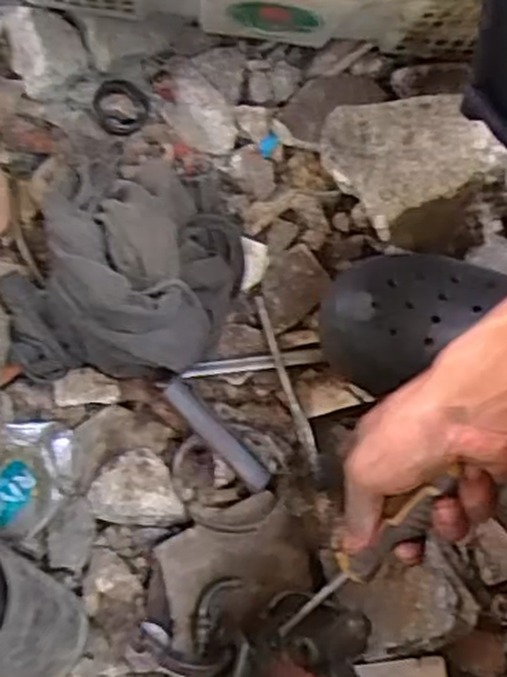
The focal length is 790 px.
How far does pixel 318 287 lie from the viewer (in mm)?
654

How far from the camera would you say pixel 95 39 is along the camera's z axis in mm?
684

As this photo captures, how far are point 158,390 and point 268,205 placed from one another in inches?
7.81

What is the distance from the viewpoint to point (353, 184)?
0.624 meters

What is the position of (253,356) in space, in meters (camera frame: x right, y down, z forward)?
(0.000, 0.014, 0.632)

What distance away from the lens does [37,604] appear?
0.458m

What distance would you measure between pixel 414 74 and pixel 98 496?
0.450m

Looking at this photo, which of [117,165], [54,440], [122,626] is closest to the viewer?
[122,626]

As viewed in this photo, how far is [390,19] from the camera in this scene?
642mm

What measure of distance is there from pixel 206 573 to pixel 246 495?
63 mm

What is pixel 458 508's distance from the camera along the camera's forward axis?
41.9cm

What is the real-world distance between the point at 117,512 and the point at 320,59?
0.446 metres

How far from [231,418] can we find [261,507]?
73 mm

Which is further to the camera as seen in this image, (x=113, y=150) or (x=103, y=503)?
(x=113, y=150)

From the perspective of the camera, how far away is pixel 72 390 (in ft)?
1.989

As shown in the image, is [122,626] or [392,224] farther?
[392,224]

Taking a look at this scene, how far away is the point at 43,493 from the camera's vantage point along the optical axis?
1.858 feet

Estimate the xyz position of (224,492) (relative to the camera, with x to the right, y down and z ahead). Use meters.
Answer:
(-0.022, 0.114, 0.585)

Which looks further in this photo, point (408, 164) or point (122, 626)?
point (408, 164)

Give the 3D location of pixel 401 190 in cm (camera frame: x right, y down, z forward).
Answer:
(11.3, -11.3, 60.6)

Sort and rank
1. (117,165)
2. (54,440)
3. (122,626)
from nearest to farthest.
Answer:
(122,626)
(54,440)
(117,165)

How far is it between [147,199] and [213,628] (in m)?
0.315

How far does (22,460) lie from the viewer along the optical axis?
567mm
